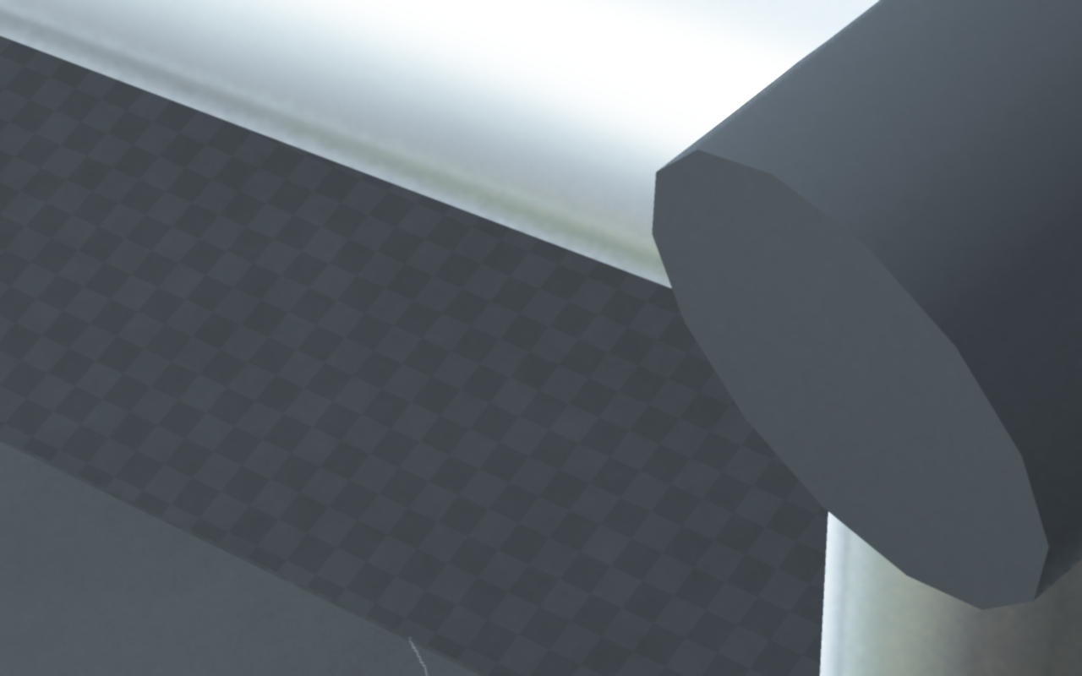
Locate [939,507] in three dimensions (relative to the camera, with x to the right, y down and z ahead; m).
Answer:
(0.053, 0.022, 0.524)

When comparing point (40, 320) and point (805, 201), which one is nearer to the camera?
point (805, 201)

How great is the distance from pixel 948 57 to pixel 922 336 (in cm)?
3.8

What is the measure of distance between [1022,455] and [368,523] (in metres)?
1.672

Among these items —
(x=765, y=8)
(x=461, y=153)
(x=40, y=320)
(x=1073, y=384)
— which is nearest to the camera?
(x=1073, y=384)

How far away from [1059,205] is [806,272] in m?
0.035

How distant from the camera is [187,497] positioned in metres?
2.185

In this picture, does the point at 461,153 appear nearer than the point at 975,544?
No

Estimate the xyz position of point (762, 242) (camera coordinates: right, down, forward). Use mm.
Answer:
(29, -13, 515)

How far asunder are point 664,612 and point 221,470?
0.895 ft

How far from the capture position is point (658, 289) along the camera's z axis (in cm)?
222.5

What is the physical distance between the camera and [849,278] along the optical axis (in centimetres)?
50.1

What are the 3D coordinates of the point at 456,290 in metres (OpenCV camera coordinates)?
(-0.048, -0.027, 2.246)

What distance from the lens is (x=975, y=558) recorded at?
525 millimetres

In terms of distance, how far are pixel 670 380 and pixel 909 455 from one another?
1663 mm

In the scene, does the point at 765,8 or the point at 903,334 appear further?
the point at 765,8

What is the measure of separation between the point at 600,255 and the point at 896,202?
9.8cm

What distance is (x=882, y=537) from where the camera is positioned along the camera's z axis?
54.7 centimetres

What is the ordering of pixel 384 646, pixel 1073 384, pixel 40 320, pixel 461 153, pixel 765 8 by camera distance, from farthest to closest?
pixel 40 320, pixel 384 646, pixel 461 153, pixel 765 8, pixel 1073 384

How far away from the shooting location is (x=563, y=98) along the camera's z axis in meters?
0.568

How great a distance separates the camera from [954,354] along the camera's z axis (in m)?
0.490

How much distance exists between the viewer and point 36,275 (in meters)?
2.301

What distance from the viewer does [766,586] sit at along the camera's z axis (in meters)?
2.091
